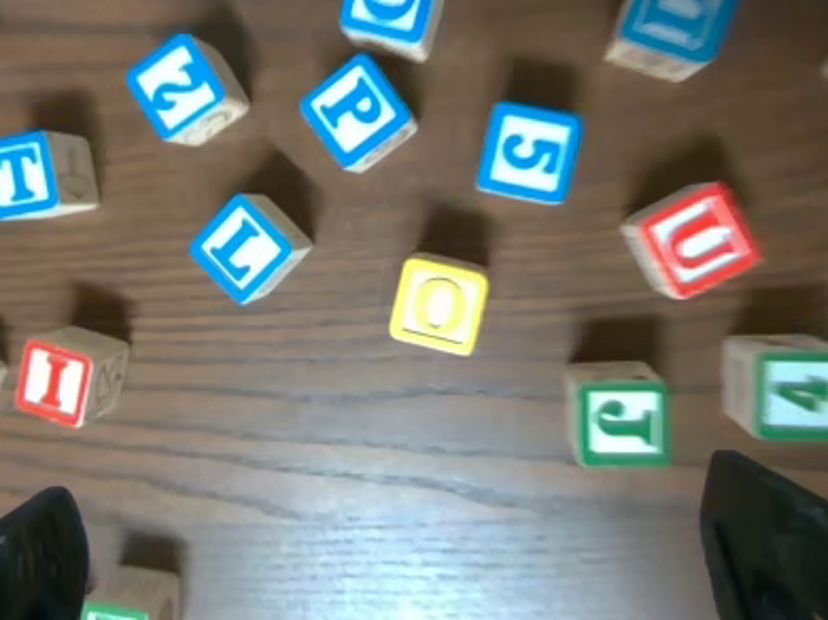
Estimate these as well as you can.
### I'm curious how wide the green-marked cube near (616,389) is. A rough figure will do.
3 centimetres.

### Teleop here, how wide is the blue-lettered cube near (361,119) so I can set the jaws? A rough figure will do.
3 centimetres.

